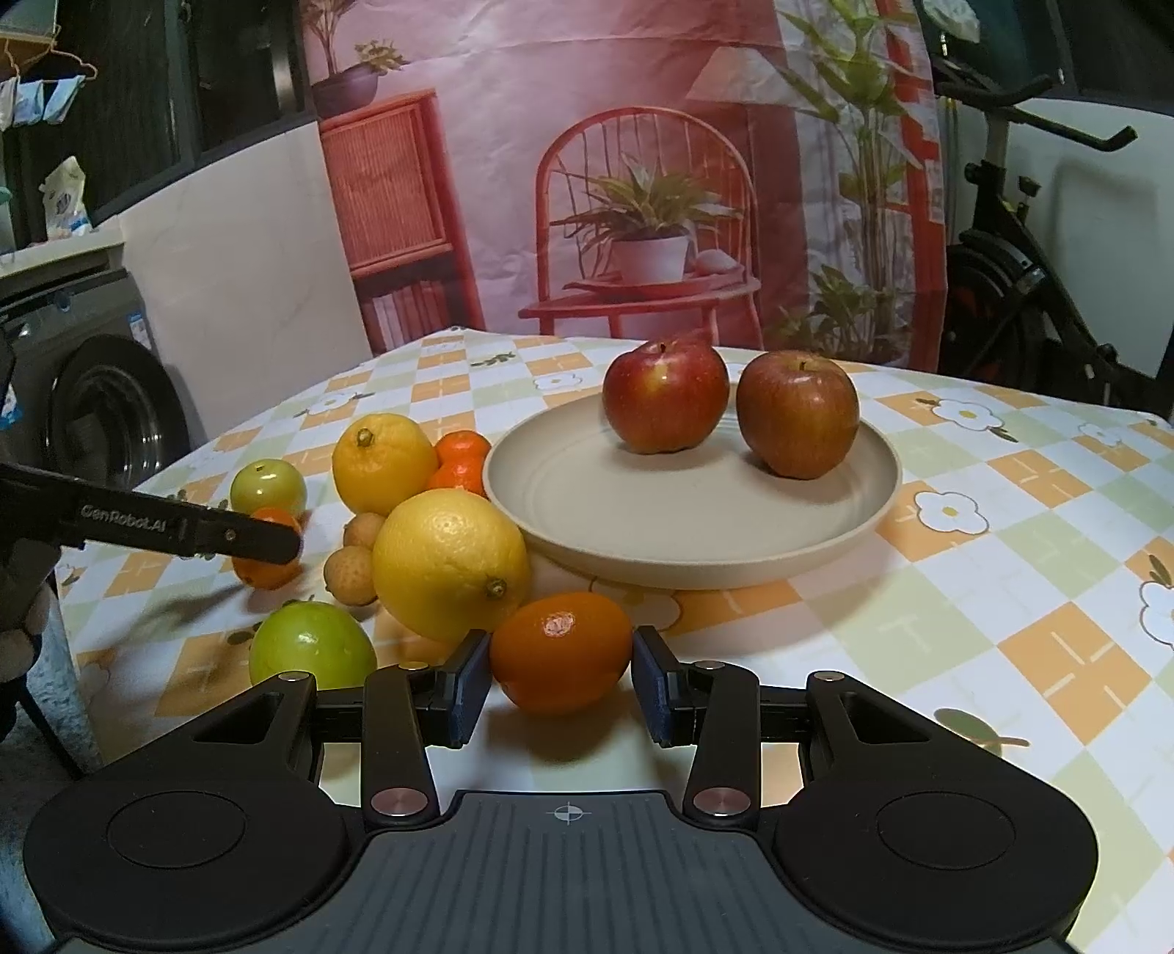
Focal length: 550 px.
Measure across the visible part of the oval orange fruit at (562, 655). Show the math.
True size ≈ 3.2 cm
Edges: (562, 593), (562, 715)
Size in the image = 715 - 593 = 122 px
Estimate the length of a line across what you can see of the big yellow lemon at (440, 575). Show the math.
True size ≈ 5.4 cm
Edges: (399, 622), (499, 511)
Size in the image = sqrt((499 - 399)^2 + (622 - 511)^2) = 149 px
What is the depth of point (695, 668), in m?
0.101
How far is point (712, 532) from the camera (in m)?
0.235
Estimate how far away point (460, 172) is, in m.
0.796
